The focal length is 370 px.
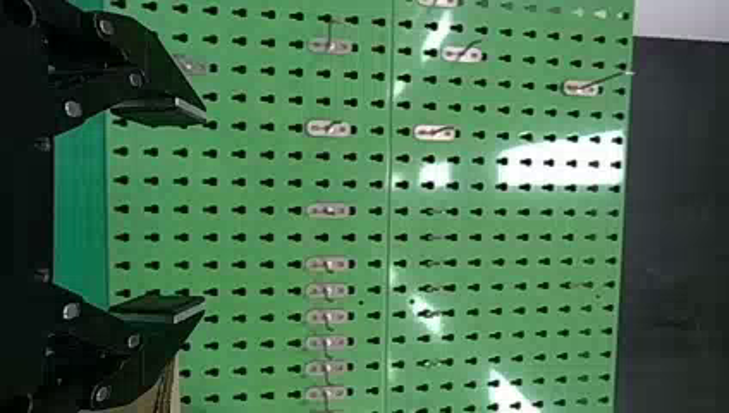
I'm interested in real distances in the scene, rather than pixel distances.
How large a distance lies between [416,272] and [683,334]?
790 mm

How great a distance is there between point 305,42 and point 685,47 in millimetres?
925

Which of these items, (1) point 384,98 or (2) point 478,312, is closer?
(1) point 384,98

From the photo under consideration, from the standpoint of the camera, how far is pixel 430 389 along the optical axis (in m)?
0.815

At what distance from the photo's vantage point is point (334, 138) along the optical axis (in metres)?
0.755

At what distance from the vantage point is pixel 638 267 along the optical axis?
0.940 m

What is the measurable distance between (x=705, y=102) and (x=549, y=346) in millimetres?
728

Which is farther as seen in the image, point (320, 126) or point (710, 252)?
point (710, 252)

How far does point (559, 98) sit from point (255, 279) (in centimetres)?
75.9

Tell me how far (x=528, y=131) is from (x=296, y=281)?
59.2cm

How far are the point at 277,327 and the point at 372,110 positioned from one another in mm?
487

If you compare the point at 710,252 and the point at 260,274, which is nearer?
the point at 260,274

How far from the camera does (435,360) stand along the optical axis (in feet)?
2.665

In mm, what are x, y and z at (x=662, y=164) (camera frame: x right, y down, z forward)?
(750, -112, 921)

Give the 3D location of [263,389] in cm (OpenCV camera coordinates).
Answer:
(-20.8, 37.7, 77.0)

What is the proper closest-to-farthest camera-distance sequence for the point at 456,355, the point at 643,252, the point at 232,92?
the point at 232,92
the point at 456,355
the point at 643,252

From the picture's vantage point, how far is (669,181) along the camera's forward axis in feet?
3.044

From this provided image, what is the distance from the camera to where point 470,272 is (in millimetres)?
810

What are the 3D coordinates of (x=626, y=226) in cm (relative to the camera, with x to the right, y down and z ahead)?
(66.0, 4.3, 92.3)

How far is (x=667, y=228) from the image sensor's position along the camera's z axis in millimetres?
942

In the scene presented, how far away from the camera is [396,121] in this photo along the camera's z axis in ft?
2.522

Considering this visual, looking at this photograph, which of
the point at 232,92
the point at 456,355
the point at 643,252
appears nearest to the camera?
the point at 232,92

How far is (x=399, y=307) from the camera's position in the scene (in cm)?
79.5
